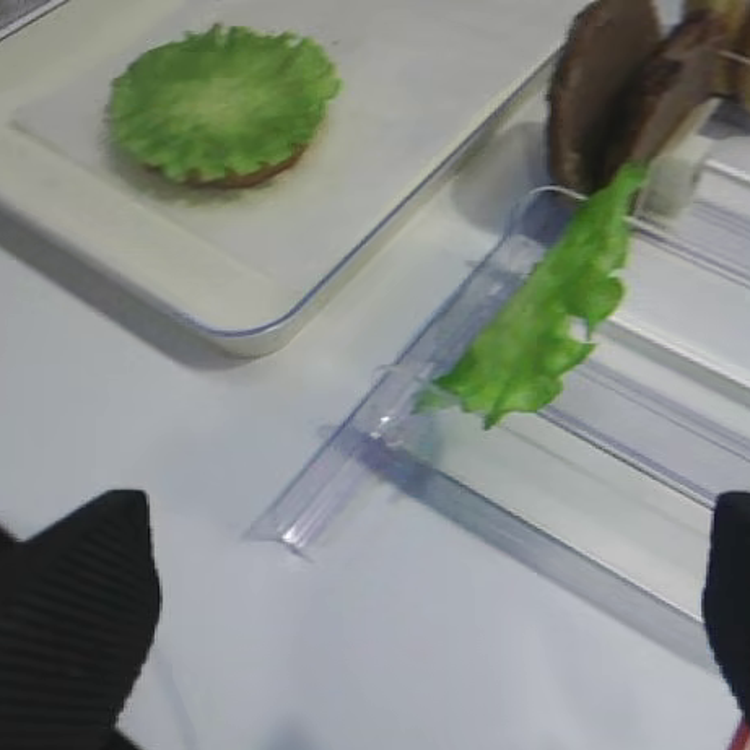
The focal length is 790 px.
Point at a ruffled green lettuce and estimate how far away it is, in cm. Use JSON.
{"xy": [225, 101], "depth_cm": 40.6}
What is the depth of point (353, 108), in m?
0.430
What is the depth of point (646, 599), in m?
0.284
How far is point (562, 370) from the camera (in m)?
0.240
